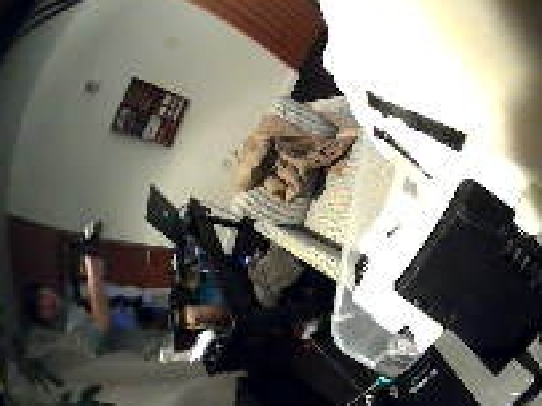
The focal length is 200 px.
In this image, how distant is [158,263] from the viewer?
2123mm

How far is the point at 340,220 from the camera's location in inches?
35.75

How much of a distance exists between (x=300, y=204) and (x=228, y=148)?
5.642ft

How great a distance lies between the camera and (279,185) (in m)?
0.95

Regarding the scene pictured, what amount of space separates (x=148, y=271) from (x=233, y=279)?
5.673ft

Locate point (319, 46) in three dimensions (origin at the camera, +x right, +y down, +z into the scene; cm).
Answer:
(52.9, -226.4, 245.0)

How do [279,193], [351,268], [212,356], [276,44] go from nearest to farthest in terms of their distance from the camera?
[351,268] → [212,356] → [279,193] → [276,44]

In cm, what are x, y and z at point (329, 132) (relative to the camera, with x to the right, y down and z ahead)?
(30.3, -39.4, 104.8)

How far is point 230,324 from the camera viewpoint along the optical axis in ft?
2.26

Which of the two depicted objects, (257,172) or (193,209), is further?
(193,209)

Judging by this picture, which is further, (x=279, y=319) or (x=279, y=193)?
(x=279, y=193)

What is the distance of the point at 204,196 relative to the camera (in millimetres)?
2504

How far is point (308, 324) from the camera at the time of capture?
1.03m

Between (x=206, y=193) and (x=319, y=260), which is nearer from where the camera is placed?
(x=319, y=260)

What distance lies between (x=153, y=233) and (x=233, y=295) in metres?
1.86

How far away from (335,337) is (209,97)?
2.58 meters

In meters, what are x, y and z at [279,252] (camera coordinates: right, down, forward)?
(0.044, 0.320, 1.302)

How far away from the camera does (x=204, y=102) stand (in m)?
2.23

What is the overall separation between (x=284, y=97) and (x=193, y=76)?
165.4cm

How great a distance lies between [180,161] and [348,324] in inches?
95.17

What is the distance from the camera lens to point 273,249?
135.0 centimetres

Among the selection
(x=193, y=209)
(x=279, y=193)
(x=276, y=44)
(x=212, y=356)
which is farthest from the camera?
(x=276, y=44)

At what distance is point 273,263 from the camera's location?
1313mm
